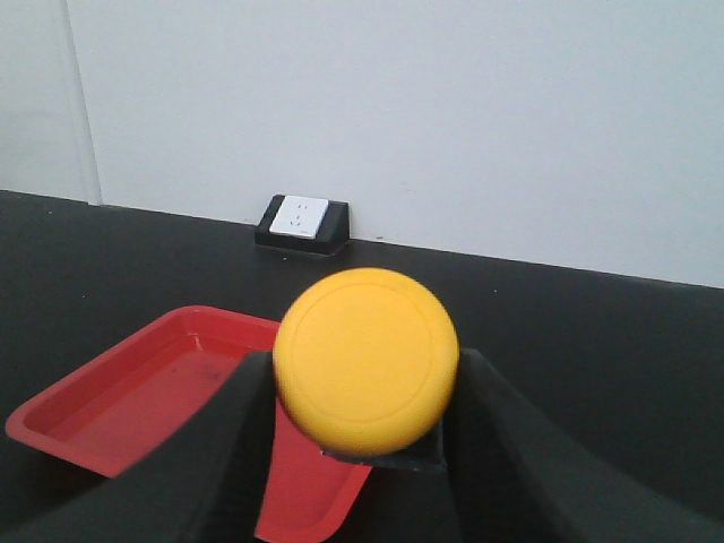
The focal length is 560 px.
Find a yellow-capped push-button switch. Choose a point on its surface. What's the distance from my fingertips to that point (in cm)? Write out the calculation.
Where the fingertips would meet: pixel (361, 392), depth ≈ 12.0 cm
Yellow-capped push-button switch: pixel (365, 347), depth ≈ 11.1 cm
Forward = object depth − fingertip depth = 11.1 − 12.0 = -0.9 cm
Right of the fingertips ≈ 0.1 cm
Down from the fingertips ≈ -1.1 cm
Straight-line distance = √(forward² + right² + down²) = √((-0.9)² + 0.1² + (-1.1)²) = 1.4 cm
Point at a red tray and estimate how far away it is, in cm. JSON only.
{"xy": [106, 413], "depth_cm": 56.1}
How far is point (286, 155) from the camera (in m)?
1.004
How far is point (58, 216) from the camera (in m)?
1.127
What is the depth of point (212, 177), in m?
1.079
